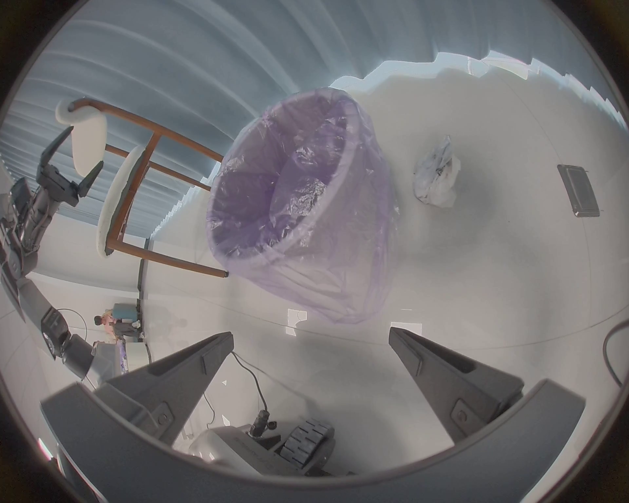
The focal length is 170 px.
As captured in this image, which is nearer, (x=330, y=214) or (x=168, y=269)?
(x=330, y=214)

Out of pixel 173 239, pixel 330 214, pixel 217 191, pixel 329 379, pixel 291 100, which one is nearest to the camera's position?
pixel 330 214

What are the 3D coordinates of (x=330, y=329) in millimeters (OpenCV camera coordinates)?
(35, 164, 339)

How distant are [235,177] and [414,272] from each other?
0.338 m

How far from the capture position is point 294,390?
0.352m

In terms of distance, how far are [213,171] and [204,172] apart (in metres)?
0.057

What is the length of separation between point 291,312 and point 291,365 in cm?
13.6

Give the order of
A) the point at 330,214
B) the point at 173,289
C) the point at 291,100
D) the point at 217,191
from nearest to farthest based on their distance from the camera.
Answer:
the point at 330,214 < the point at 291,100 < the point at 217,191 < the point at 173,289

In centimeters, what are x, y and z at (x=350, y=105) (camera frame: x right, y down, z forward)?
(3.1, -12.4, 11.5)

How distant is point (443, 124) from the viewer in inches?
10.44

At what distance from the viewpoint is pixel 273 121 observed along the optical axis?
0.201 meters

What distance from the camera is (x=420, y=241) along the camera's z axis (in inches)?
10.89

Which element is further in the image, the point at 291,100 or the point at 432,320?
the point at 432,320

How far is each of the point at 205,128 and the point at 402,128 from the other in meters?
0.848

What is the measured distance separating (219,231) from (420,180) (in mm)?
331

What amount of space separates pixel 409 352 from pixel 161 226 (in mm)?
2639

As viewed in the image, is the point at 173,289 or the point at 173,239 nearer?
the point at 173,289

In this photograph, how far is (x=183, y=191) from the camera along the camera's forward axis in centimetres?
113.2

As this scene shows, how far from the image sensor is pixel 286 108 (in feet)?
0.591

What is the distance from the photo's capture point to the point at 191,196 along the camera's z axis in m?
1.078

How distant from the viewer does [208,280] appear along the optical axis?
0.680 m

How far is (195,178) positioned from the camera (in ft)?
2.897

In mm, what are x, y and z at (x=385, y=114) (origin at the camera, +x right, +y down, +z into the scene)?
(187, -360, 350)
